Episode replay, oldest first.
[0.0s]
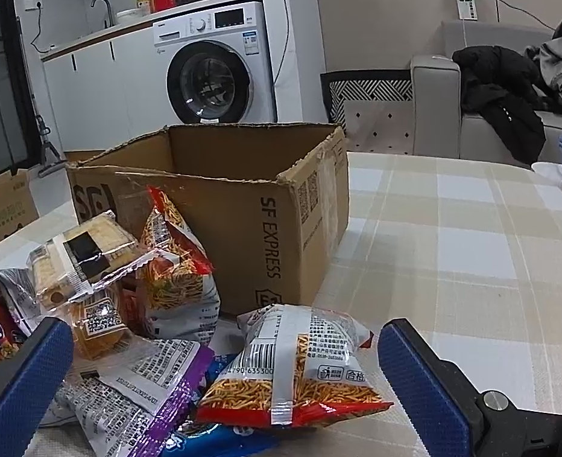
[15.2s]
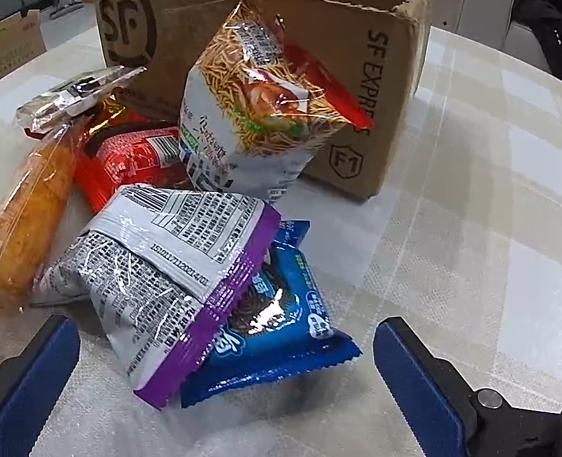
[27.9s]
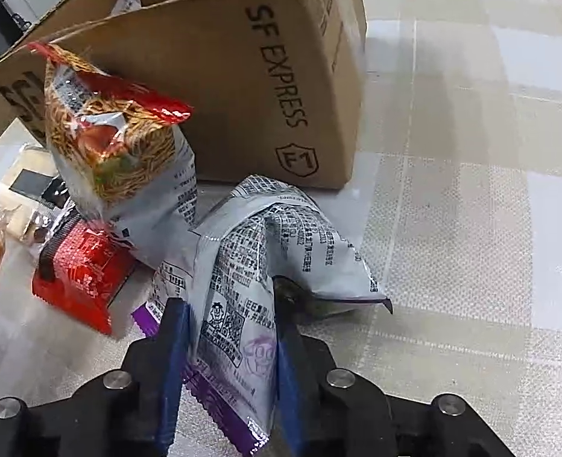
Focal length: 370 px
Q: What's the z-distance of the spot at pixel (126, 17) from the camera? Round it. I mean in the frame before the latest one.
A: approx. 0.18 m
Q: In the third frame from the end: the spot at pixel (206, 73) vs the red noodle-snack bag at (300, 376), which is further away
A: the spot at pixel (206, 73)
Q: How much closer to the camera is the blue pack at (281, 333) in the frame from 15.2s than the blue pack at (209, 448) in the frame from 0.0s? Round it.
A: 0.02 m
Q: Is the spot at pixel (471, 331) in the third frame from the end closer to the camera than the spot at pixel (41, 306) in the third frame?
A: no
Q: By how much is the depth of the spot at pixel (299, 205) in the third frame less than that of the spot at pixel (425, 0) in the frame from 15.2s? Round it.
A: 0.04 m
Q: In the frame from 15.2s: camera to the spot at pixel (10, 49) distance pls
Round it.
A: approx. 1.14 m
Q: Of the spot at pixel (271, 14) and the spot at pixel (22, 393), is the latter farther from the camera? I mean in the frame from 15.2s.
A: no
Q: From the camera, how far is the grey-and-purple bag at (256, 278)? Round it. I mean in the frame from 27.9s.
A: approx. 0.10 m
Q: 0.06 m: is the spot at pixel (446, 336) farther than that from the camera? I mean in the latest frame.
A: yes
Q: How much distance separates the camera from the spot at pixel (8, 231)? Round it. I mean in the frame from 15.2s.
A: approx. 0.12 m
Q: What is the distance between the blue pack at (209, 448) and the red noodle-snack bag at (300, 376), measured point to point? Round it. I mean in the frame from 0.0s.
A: approx. 0.05 m
